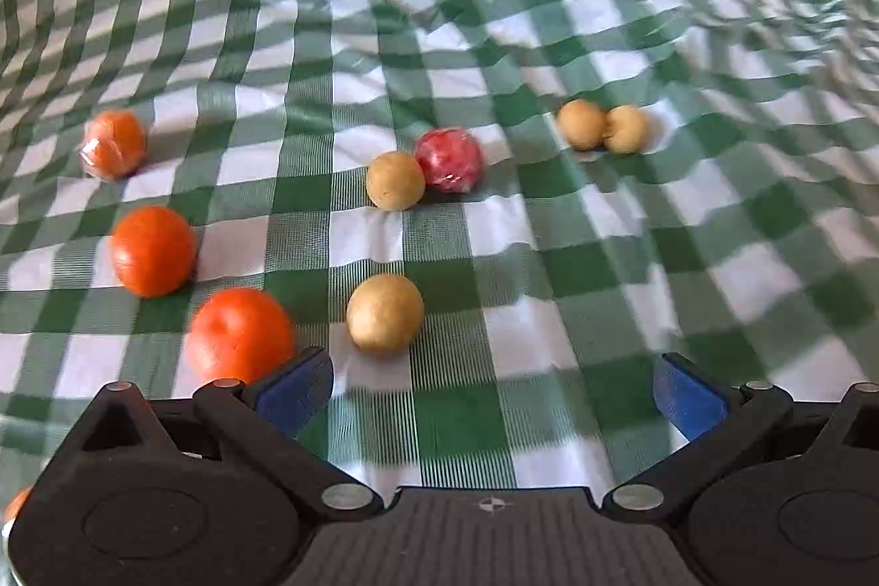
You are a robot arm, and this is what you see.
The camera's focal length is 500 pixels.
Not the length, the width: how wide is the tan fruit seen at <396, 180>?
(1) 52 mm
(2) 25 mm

2

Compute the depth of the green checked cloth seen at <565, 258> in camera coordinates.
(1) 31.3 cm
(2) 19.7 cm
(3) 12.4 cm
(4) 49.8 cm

2

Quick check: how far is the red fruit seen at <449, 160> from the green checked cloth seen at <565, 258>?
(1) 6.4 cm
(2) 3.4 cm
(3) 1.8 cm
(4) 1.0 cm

1

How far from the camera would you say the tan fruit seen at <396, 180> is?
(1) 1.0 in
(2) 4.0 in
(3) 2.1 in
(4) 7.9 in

4

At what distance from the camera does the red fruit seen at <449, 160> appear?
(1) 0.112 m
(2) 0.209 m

2

